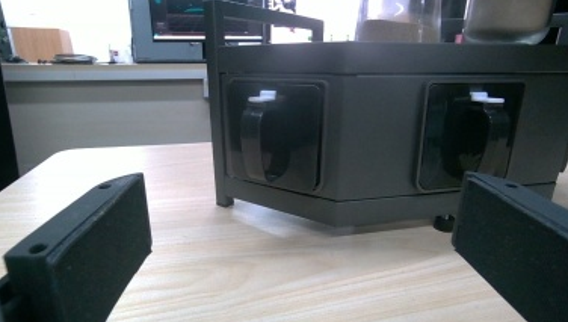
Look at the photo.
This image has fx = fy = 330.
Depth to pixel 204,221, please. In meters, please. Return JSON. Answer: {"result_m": 0.273}
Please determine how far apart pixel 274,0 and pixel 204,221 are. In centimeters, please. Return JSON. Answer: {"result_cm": 176.3}
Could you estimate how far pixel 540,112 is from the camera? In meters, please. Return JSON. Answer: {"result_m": 0.267}
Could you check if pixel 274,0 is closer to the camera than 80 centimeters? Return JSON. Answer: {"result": false}
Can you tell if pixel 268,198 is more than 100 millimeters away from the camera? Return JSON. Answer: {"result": true}
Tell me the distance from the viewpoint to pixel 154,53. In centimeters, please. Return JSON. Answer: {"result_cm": 177.7}
